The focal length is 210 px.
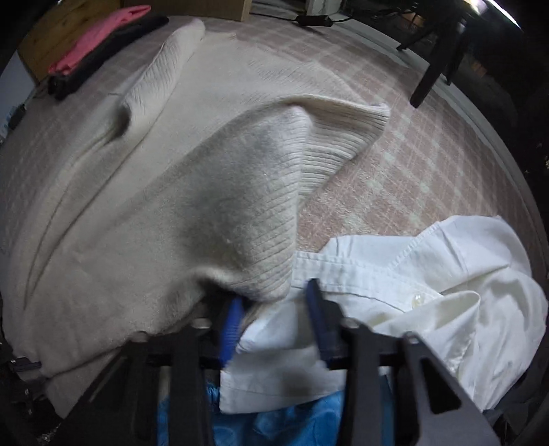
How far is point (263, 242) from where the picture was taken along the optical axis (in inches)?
3.83

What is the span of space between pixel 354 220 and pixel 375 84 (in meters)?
0.20

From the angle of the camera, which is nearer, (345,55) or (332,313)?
(332,313)

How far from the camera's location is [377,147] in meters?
0.18

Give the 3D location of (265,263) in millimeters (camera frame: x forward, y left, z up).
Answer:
(97, 4, -16)

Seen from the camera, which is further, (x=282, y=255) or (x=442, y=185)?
(x=442, y=185)

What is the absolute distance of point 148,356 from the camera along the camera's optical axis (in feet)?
0.17

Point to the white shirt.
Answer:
(412, 285)

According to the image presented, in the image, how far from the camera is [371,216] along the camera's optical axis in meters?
0.16

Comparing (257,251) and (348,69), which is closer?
(257,251)

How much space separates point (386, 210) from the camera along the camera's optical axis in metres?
0.16

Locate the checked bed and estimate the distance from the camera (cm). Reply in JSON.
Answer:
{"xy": [429, 165], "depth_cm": 18.1}

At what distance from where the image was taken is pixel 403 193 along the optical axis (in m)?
0.17

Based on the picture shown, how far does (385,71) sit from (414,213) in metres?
0.24

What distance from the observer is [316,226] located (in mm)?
155

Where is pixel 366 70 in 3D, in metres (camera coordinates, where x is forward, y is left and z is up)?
(0.214, -0.132, 0.226)

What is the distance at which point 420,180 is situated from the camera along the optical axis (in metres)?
0.17

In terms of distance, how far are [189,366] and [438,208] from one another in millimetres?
235

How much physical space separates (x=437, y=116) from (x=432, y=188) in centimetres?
14.9
